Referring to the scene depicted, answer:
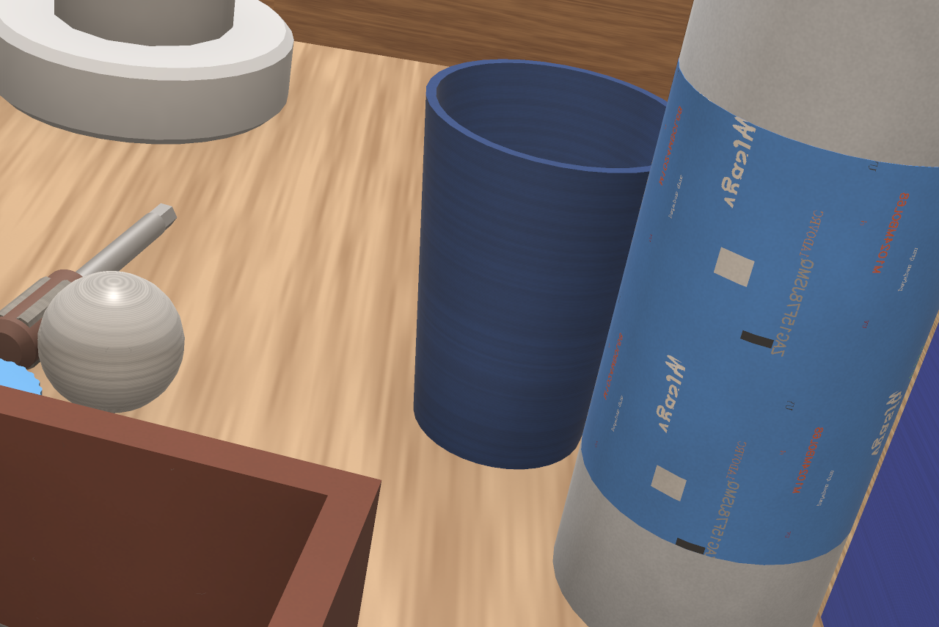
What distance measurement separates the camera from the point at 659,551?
338mm

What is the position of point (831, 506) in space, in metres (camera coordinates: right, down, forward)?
(0.089, 0.048, 0.331)

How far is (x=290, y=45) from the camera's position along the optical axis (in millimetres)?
616

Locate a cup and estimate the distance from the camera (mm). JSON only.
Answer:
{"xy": [523, 251], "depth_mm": 370}

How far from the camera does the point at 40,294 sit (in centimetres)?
42.5

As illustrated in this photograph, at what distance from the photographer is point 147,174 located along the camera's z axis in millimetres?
551

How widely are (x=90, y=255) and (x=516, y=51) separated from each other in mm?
829

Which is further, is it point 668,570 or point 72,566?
point 668,570

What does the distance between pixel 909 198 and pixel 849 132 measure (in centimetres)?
2.1

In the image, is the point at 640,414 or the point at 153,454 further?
the point at 640,414

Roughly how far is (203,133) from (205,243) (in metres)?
0.088

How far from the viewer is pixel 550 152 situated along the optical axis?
1.414ft

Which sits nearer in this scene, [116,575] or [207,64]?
[116,575]

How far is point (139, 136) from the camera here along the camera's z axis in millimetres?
569

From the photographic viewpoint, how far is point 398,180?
58.5 cm

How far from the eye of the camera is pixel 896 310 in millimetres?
301

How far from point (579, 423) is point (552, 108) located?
10.0 centimetres

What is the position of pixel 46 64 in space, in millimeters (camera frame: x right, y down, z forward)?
(-176, -103, 557)
